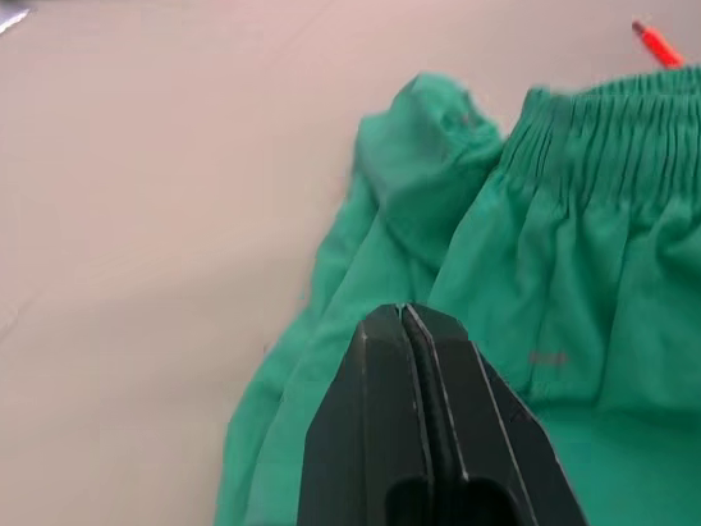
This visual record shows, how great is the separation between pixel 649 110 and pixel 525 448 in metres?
0.131

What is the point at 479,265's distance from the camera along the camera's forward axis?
163 mm

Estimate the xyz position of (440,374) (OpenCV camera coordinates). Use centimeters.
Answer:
(1.2, 1.5, 6.7)

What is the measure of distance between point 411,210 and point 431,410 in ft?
0.464

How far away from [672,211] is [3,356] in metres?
0.295

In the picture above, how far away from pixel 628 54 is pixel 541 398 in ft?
0.781

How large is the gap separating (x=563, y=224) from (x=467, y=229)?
0.030m

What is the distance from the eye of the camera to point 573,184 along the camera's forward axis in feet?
0.517

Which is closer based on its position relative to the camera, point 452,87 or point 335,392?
point 335,392

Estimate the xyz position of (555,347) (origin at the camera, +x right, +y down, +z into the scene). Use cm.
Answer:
(6.1, 2.5, 15.0)

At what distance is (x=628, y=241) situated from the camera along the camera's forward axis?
150 millimetres

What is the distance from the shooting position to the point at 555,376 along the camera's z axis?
0.146 metres

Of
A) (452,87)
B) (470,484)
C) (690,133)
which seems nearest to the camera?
(470,484)

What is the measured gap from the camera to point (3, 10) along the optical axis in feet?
1.594

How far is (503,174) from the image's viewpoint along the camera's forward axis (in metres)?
0.175

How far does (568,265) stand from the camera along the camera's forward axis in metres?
0.153

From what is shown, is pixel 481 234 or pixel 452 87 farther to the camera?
pixel 452 87

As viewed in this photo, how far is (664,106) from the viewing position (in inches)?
5.88

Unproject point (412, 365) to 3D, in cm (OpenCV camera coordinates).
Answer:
(0.9, 1.5, 7.2)

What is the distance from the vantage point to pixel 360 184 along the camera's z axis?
0.246m

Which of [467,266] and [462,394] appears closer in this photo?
[462,394]

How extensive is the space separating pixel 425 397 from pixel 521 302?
0.337ft

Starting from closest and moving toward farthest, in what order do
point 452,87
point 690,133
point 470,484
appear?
point 470,484 → point 690,133 → point 452,87
